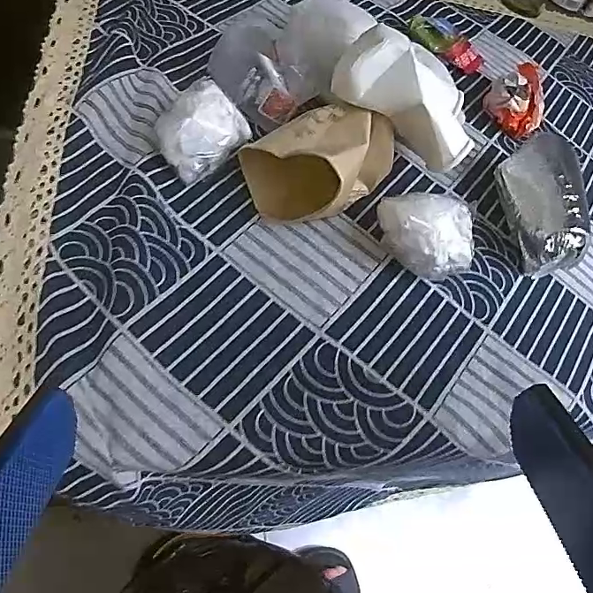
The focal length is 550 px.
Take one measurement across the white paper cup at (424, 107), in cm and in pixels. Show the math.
Actual size ≈ 9.2 cm
Endpoints: (346, 48), (471, 142)
Size in pixels = √((471 − 346)² + (142 − 48)²) = 156 px
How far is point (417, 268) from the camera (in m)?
0.32
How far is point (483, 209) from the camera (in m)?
0.37
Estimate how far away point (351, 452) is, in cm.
27.2
